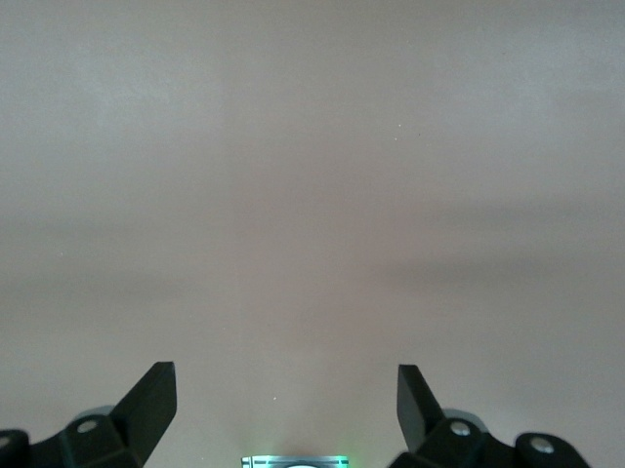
Depth estimate for point x=285, y=272, please. Reply in plain English.
Answer:
Point x=285, y=272 is at a depth of 23.3 inches.
Point x=107, y=270 — depth? Reply in plain English.
Answer:
From the viewpoint of this photo, point x=107, y=270 is 23.4 inches away.
What is the true 3D distance from point x=482, y=202 to point x=107, y=270? Reply in plain English.
Answer:
Point x=482, y=202 and point x=107, y=270 sit about 23.1 inches from each other.
In the actual world, point x=32, y=28 is how far from point x=556, y=147? Reply in plain English.
Answer:
The straight-line distance between point x=32, y=28 and point x=556, y=147 is 29.2 inches.
Point x=32, y=28 — depth? Reply in plain English.
Answer:
In this image, the depth of point x=32, y=28 is roughly 19.8 inches.
